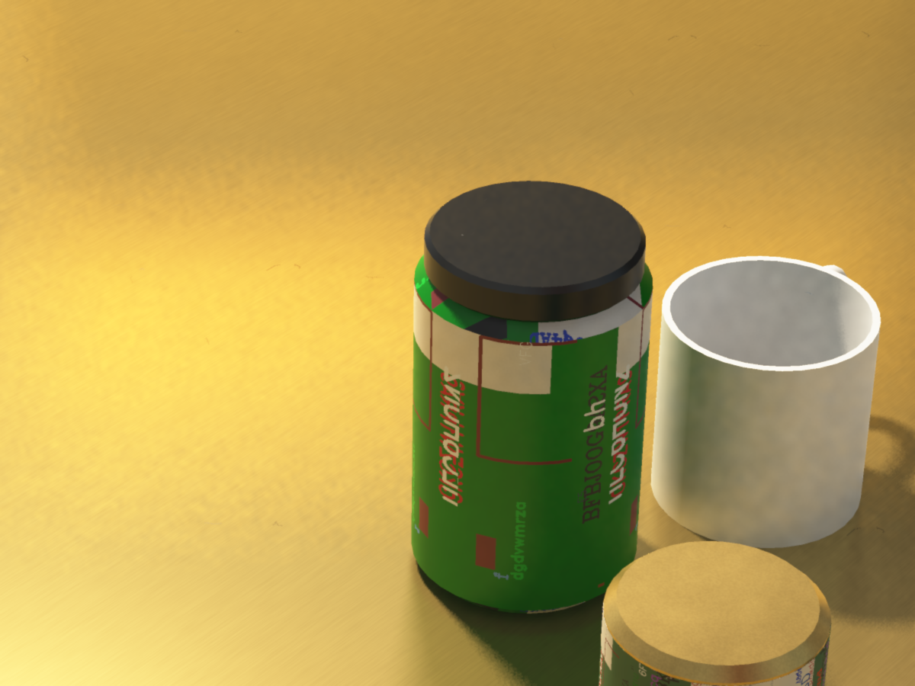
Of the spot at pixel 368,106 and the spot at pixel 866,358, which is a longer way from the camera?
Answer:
The spot at pixel 368,106.
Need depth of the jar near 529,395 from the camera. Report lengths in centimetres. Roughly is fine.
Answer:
104 cm.
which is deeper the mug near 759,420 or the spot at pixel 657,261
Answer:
The spot at pixel 657,261.
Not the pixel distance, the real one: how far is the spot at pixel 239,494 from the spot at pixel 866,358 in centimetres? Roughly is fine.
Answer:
26 cm.
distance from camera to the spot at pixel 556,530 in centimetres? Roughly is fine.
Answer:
107 cm.
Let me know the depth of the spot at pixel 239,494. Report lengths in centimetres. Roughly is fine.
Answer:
116 cm.
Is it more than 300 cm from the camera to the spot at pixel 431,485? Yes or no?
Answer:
No.
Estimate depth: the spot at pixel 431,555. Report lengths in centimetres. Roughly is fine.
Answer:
110 cm.
